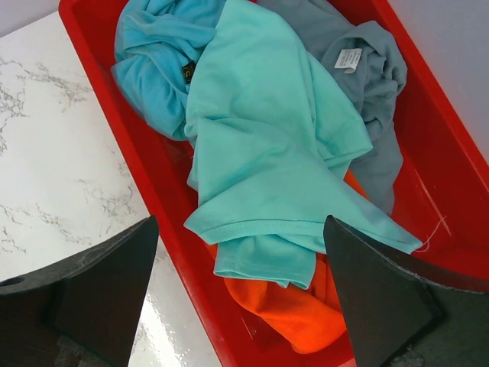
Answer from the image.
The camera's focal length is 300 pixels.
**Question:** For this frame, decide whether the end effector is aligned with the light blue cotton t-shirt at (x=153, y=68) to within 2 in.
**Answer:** no

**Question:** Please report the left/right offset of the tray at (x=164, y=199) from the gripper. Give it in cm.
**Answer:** The left/right displacement of the tray at (x=164, y=199) relative to the tool tip is 7.0 cm left.

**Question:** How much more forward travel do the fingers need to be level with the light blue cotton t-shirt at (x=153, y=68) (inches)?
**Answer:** Looking down the gripper's axis, the fingertips are behind the light blue cotton t-shirt at (x=153, y=68) by 7.7 in.

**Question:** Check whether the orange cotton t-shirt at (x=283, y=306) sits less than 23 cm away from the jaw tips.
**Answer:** yes

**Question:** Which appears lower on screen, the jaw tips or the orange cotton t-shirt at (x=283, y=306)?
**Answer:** In the photo, the orange cotton t-shirt at (x=283, y=306) appears lower than the jaw tips.

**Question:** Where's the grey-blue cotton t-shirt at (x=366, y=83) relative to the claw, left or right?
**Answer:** Measured against the claw, the grey-blue cotton t-shirt at (x=366, y=83) lies right.

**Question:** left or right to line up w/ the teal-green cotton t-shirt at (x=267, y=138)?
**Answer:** To bring the tool in line with the teal-green cotton t-shirt at (x=267, y=138), nudge it right.

